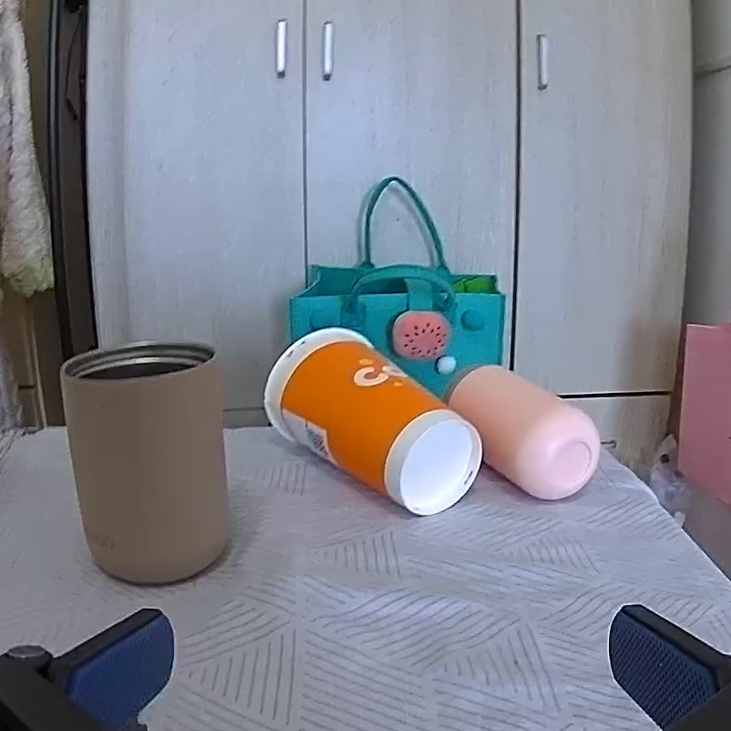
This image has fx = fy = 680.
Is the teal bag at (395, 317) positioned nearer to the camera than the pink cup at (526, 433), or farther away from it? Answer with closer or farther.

farther

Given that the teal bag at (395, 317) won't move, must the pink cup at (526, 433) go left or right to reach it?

left

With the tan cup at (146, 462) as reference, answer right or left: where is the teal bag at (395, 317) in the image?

right

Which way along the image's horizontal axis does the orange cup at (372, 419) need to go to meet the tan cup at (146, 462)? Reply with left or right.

left

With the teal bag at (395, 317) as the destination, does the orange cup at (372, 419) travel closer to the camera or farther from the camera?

farther

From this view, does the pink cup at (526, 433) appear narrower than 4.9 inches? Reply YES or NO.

YES

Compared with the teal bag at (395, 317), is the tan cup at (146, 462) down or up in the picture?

down

